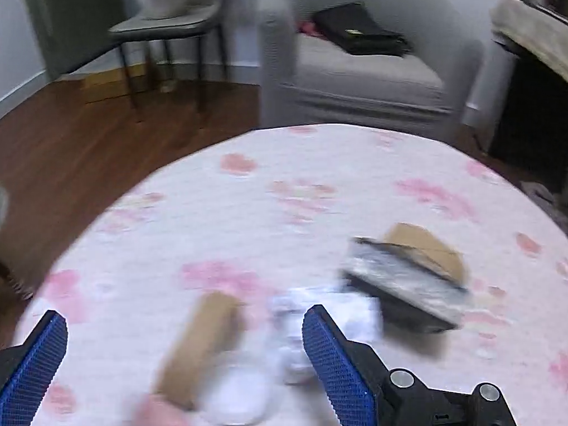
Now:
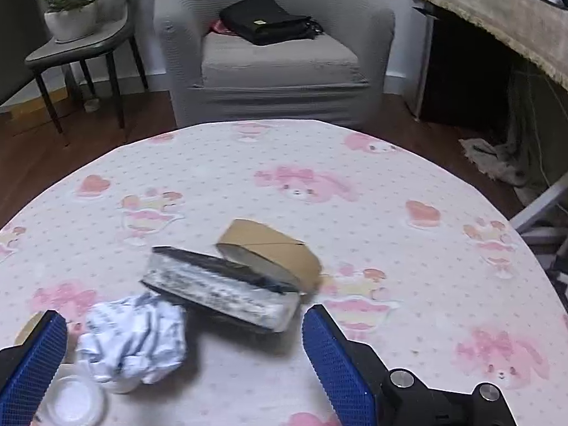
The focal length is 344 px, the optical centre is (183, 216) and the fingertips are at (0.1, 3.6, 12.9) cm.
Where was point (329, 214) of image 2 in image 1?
[461, 232]
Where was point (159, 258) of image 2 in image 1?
[358, 248]
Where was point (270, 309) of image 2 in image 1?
[458, 307]
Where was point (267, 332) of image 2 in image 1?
[443, 330]
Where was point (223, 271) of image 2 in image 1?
[419, 268]
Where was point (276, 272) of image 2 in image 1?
[449, 276]
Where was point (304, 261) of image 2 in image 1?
[457, 270]
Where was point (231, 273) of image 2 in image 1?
[426, 271]
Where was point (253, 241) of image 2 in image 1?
[420, 245]
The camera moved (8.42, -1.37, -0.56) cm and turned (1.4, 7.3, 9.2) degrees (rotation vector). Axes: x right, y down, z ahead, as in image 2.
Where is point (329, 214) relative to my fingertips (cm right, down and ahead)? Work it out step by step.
Same point in image 1: (461, 232)
Lens distortion: too large to triangulate
Depth ≈ 23.8 cm
Right of the camera ≈ 10.8 cm
Down from the camera ≈ -0.2 cm
From the fingertips = (right, down, depth) - fingertips = (10.8, -0.2, 23.8) - (0.1, 3.6, 12.9) = (10.7, -3.8, 10.9) cm
Between the fingers? no
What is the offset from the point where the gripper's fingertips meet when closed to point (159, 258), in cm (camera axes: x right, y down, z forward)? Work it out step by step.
Same point in image 1: (358, 248)
Lens distortion: too large to triangulate
Depth ≈ 17.0 cm
Right of the camera = (x - centre x) × depth / focal length = (159 - 183) × 17.0 / 344 = -1.2 cm
Down from the camera = (y - centre y) × depth / focal length = (258 - 216) × 17.0 / 344 = 2.1 cm
From the fingertips = (right, down, depth) - fingertips = (-1.2, 2.1, 17.0) - (0.1, 3.6, 12.9) = (-1.3, -1.5, 4.1) cm
Between the fingers? no
